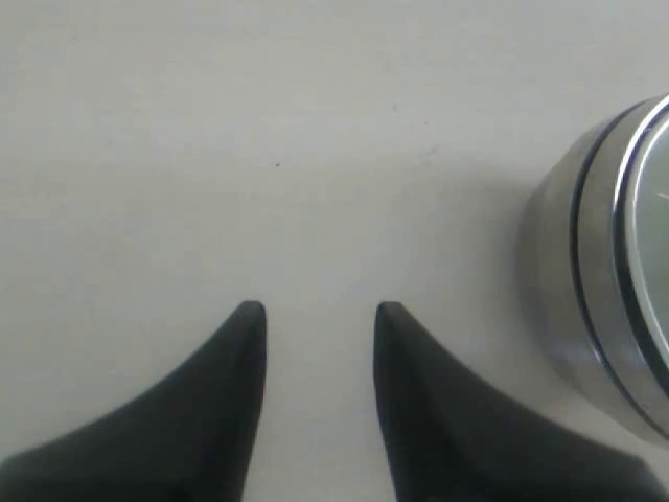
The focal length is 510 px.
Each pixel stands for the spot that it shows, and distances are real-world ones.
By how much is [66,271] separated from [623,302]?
19.4 centimetres

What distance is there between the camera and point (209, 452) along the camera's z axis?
0.066 m

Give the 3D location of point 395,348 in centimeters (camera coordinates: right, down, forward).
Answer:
(1.3, 2.4, 10.4)

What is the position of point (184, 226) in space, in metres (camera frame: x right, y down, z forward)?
(-0.061, -0.001, 0.213)

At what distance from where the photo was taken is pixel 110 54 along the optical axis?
0.727 feet

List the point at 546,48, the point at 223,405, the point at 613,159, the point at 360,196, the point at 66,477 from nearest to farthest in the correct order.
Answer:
the point at 66,477, the point at 223,405, the point at 613,159, the point at 360,196, the point at 546,48

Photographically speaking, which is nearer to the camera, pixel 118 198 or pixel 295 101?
pixel 118 198

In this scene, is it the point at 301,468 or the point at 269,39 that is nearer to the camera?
the point at 301,468

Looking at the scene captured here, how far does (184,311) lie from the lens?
206 millimetres

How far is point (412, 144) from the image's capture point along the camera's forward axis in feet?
0.813

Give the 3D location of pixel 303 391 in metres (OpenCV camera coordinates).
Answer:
(-0.012, 0.067, 0.210)

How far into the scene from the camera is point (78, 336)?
0.639ft

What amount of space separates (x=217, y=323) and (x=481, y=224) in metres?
0.130

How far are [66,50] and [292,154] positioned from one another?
0.103 m

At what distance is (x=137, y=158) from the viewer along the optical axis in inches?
8.46

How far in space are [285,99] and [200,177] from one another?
0.178 ft

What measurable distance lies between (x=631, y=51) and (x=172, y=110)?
25.5 cm

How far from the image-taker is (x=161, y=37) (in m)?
0.229

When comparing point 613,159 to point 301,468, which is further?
point 301,468

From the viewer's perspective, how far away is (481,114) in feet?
0.858

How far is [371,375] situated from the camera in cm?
21.8

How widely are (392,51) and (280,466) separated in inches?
7.69

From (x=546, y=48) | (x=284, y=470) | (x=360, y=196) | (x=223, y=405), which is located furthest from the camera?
(x=546, y=48)
